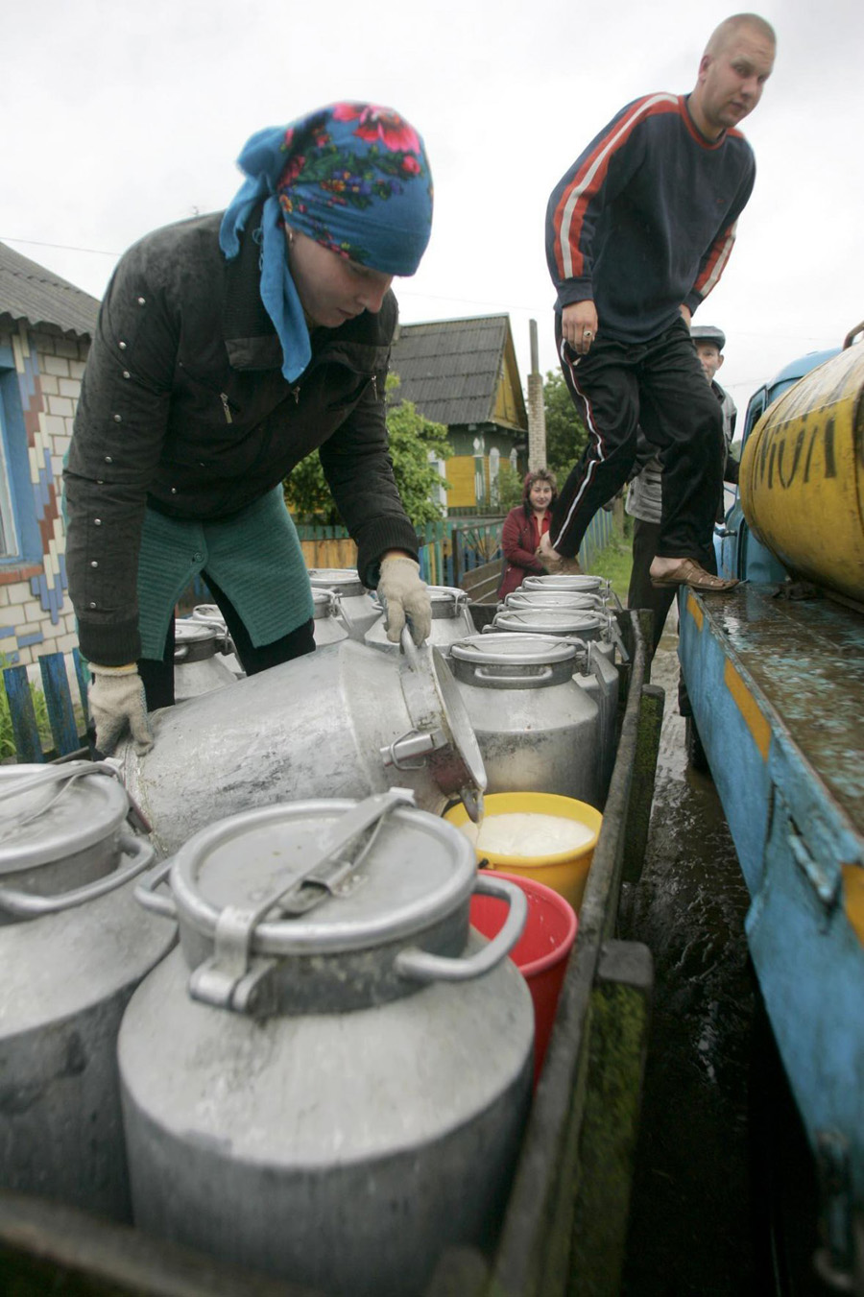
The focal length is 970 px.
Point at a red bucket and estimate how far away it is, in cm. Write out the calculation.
Pixel: (534, 948)
Edge pixels: (517, 876), (536, 1083)
Apparent span = √((536 - 517)² + (1083 - 876)²) = 208 px
True span ≈ 22.3 cm
Distance = focal length · true span / apparent span = 970 · 22.3 / 208 = 104.0 cm
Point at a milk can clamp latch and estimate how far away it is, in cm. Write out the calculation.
Pixel: (296, 898)
Edge pixels: (203, 998), (395, 789)
Apparent span = √((395 - 203)² + (998 - 789)²) = 284 px
True span ≈ 19.0 cm
Distance = focal length · true span / apparent span = 970 · 19.0 / 284 = 64.9 cm
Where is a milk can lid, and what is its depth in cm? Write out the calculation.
Pixel: (324, 875)
Edge pixels: (172, 882), (475, 864)
Apparent span = √((475 - 172)² + (882 - 864)²) = 304 px
True span ≈ 22.7 cm
Distance = focal length · true span / apparent span = 970 · 22.7 / 304 = 72.4 cm
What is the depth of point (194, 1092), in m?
0.638
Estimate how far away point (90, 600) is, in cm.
113.6
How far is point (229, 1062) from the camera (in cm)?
64.4
